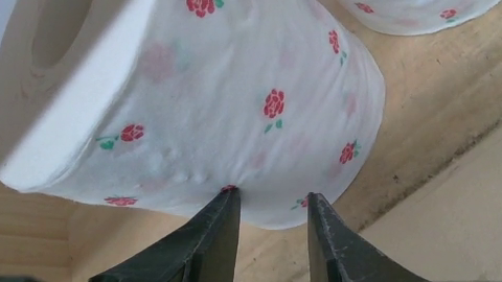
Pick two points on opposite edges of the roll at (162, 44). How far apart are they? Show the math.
Real size ≈ 14.9 cm
Opposite edges: (7, 23), (379, 75)
Apparent size = √((379 − 7)² + (75 − 23)²) = 376 px
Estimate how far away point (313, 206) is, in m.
0.12
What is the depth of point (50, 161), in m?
0.11
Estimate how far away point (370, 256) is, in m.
0.09
